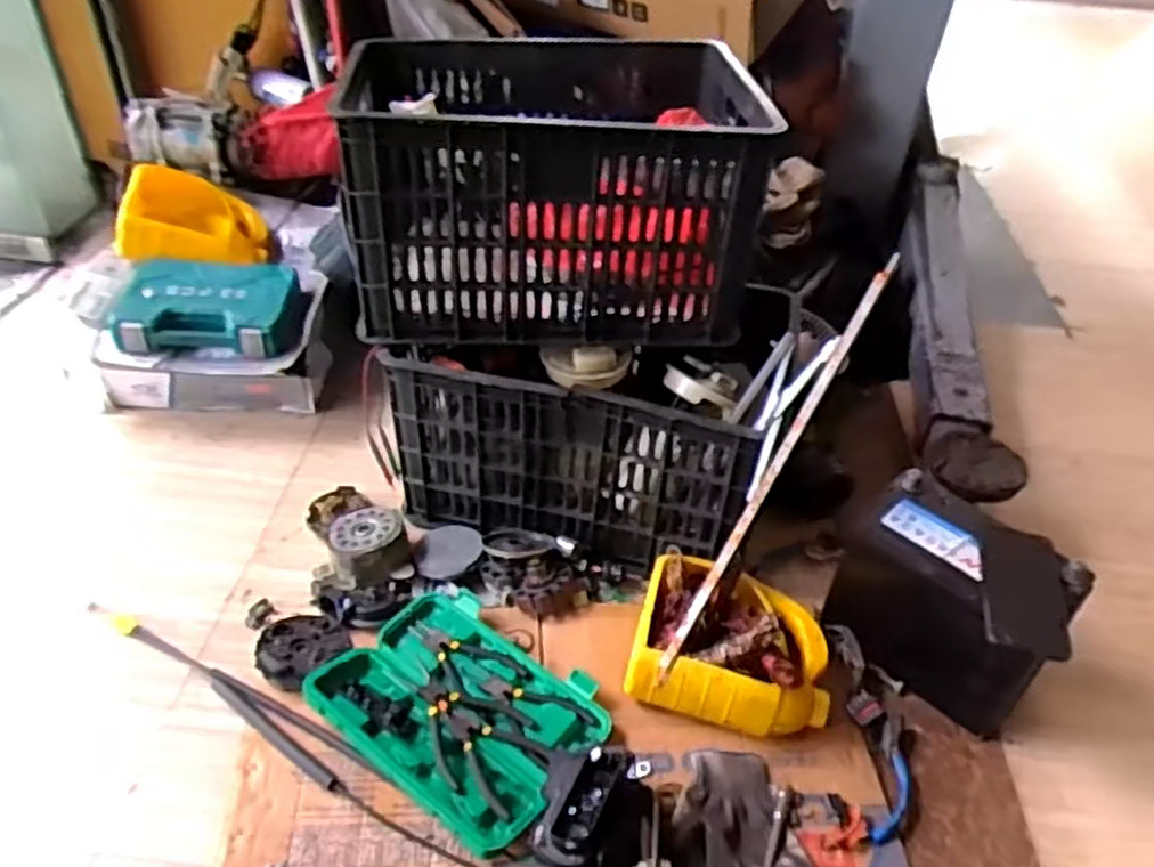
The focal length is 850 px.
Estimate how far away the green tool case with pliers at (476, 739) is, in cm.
93.5
